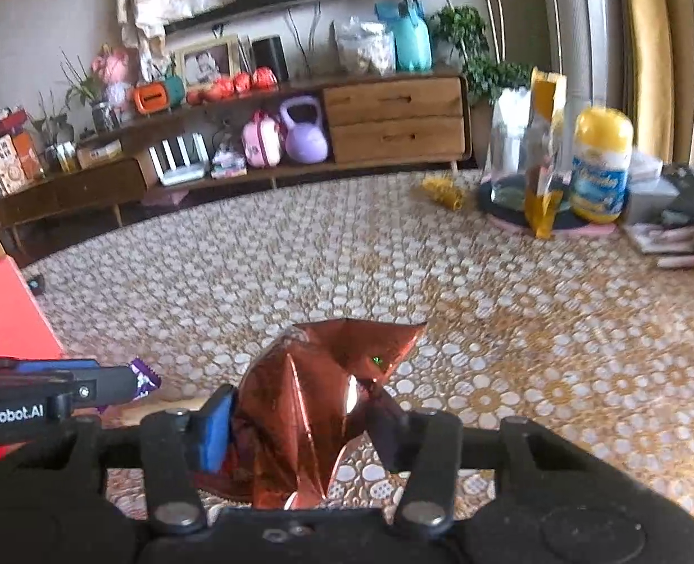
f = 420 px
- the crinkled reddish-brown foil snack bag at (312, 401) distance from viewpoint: 0.120 metres
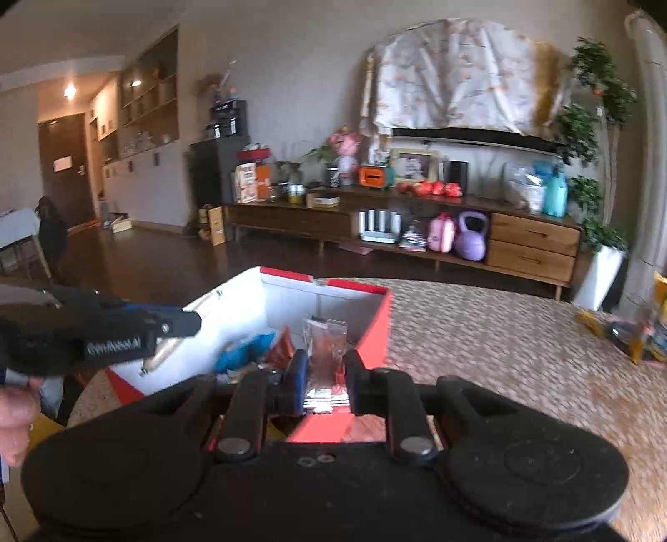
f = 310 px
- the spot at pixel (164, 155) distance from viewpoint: 2.687 metres
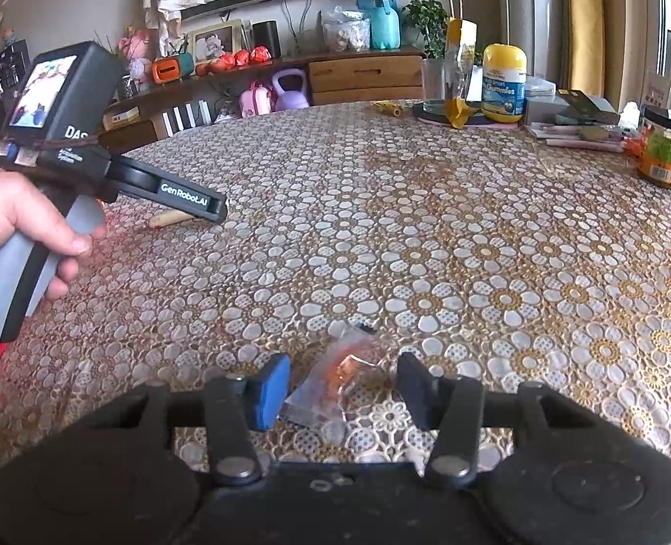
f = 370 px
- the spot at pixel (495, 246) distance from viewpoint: 0.232 metres
